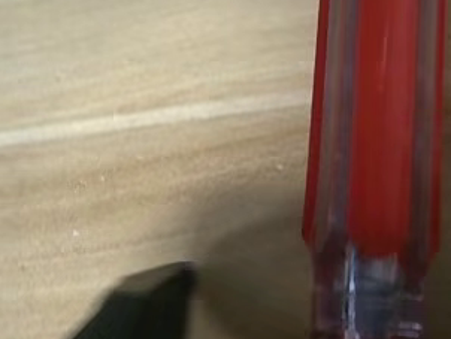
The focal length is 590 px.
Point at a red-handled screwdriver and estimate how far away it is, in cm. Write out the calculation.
Pixel: (371, 138)
Edge pixels: (302, 229), (439, 235)
Size in the image = √((439 - 302)² + (235 - 229)²) = 137 px
Real size ≈ 2.3 cm
Depth = focal length · real size / size in the image = 590 · 2.3 / 137 = 9.9 cm
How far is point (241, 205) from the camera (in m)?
0.12
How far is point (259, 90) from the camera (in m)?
0.12
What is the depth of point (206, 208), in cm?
11.9
